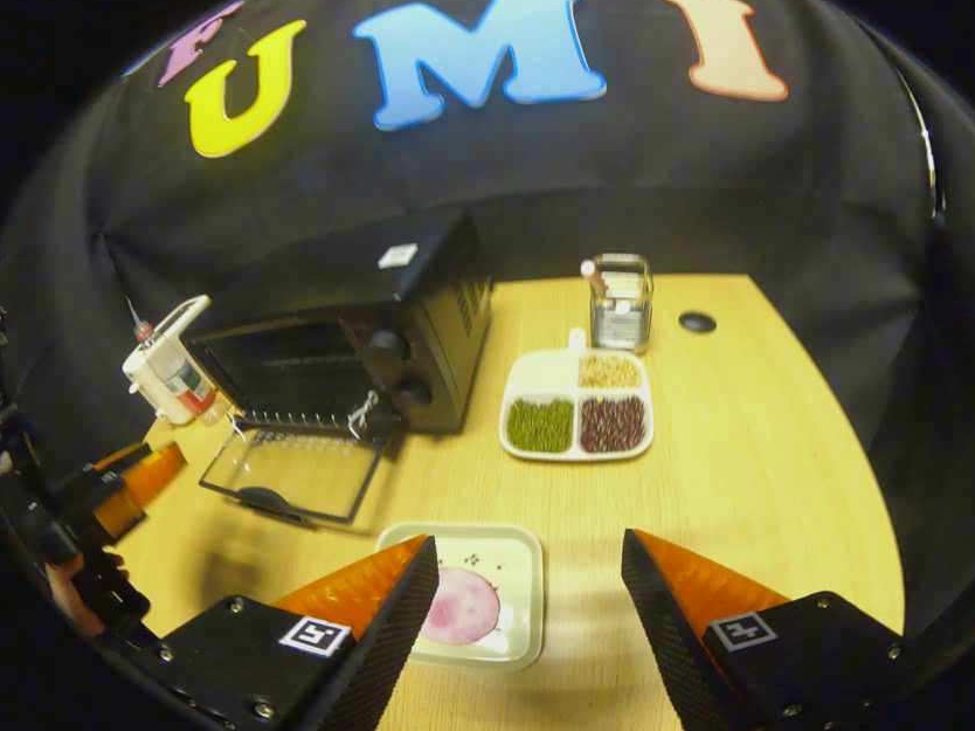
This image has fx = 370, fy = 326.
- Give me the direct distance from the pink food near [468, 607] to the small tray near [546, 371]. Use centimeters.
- 29.2 cm
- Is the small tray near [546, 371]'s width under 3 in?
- no
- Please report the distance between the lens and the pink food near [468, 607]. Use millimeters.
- 243 mm
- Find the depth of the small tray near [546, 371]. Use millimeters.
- 427 mm
